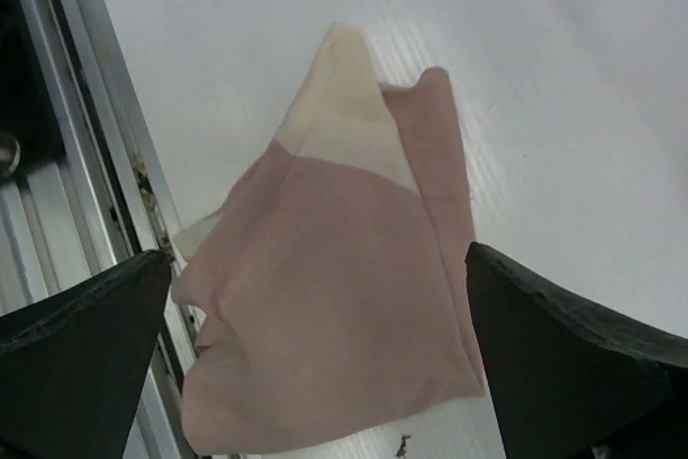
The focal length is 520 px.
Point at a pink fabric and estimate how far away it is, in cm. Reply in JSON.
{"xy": [331, 306], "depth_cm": 26.8}
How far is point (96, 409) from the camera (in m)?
0.104
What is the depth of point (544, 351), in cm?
9.4
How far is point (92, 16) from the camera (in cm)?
32.2
